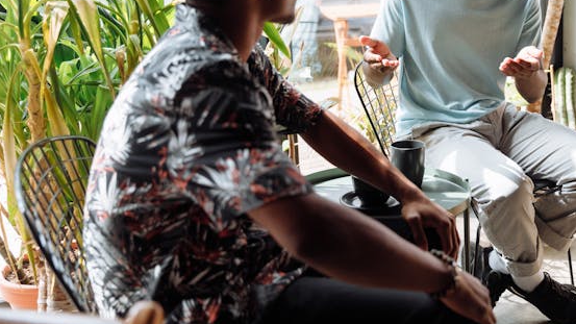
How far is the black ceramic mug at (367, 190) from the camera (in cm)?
148.5
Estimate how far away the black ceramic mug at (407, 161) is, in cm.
160.3
